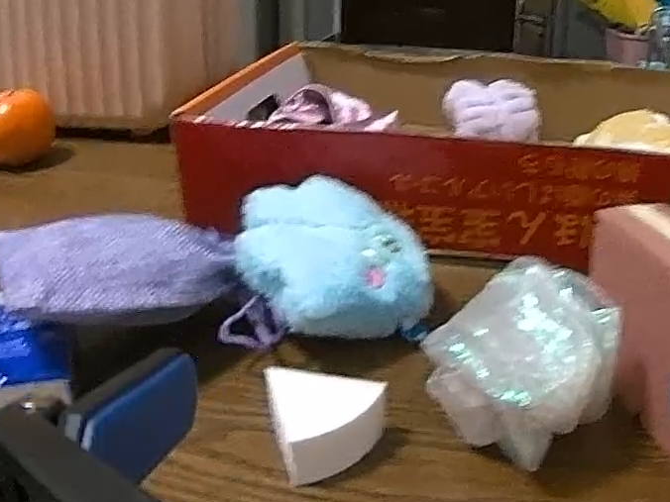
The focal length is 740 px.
The blue plush toy at (339, 266) has a width of 3.2in.
Measured in 3D, the distance from the cardboard box at (472, 195) to the blue plush toy at (339, 266) is 3.8in.
The estimated depth of the blue plush toy at (339, 266) from the camera is 11.5in.
